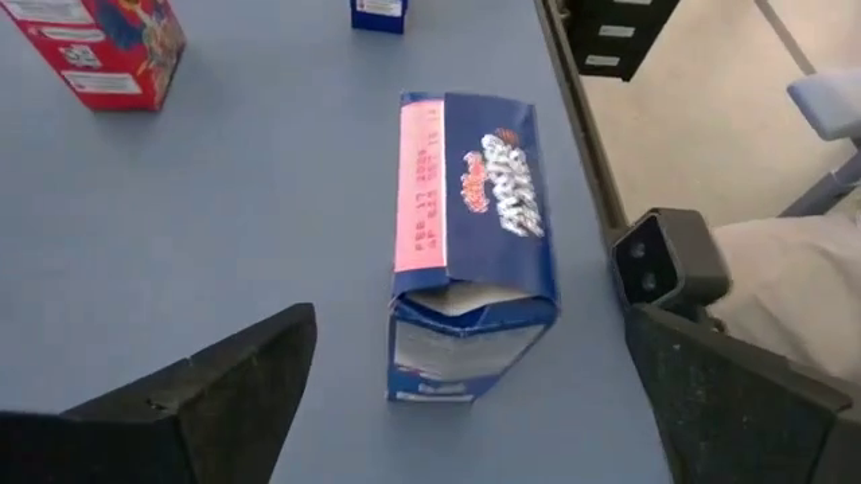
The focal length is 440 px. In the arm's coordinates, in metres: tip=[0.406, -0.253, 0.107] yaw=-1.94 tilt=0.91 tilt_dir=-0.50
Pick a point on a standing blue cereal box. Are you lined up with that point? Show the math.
Standing blue cereal box: pixel (470, 235)
Where the gripper would land if lowered straight down: (474, 322)
Gap right in the image: about -0.004 m
Gap up in the image: about 0.015 m
Image right, in the arm's axes = (cos(yaw), sin(yaw)) = (cos(-1.94), sin(-1.94)) = (-0.361, -0.933)
Image up, in the arm's axes = (-sin(yaw), cos(yaw)) = (0.933, -0.361)
Move = gap right * image right + gap up * image up = -0.004 * (-0.361, -0.933) + 0.015 * (0.933, -0.361) = (0.015, -0.002) m
Goal = tip + move = (0.406, -0.253) + (0.015, -0.002) = (0.421, -0.255) m
Distance to move = sqrt(0.015^2 + (-0.002)^2) = 0.015 m
Lined up (within 0.02 m)? 0.015 < 0.02, so yes
